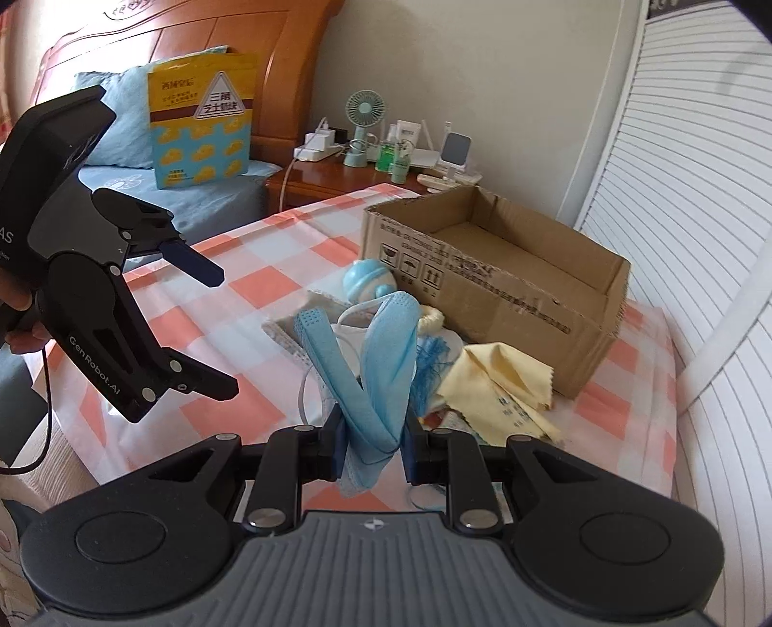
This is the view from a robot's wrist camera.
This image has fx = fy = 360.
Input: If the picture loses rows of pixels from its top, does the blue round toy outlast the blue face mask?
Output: no
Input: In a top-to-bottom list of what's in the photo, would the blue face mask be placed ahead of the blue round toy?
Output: no
